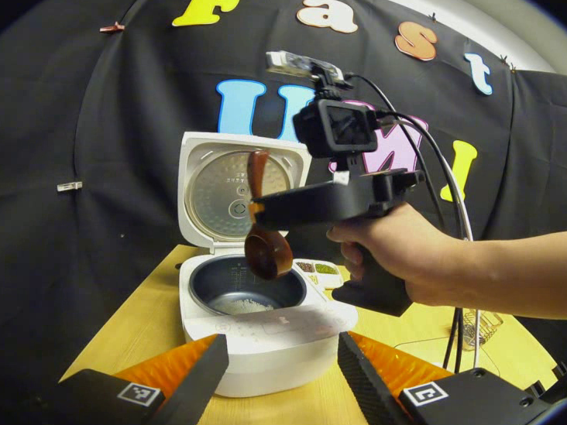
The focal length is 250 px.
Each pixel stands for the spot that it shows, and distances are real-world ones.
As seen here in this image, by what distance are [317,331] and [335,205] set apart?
19.1 centimetres

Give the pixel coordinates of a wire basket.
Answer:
(487, 324)

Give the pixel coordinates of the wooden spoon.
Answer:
[268,250]

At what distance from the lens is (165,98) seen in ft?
2.165

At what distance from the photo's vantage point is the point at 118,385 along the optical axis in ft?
0.186

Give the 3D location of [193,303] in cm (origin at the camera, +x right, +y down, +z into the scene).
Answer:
(-13.3, 15.2, 32.5)

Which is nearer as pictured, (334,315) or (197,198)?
(334,315)

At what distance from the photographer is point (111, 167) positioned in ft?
2.279

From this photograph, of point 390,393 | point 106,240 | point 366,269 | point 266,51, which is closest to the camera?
point 390,393

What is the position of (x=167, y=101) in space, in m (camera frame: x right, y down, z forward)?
(-0.368, -0.412, 0.664)

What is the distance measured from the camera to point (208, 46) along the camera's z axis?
2.031ft

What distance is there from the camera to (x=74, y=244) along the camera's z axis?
65.9 cm

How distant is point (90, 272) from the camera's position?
2.392 feet

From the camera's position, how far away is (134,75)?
0.613 m

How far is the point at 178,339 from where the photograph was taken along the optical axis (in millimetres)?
378

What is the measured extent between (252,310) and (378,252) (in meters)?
0.362

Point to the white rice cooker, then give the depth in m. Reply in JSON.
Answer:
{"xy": [269, 355], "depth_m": 0.220}

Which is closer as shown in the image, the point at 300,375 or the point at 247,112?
the point at 300,375

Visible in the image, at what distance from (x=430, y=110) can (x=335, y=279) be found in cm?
76.9

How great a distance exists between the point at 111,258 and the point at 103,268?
0.209 feet
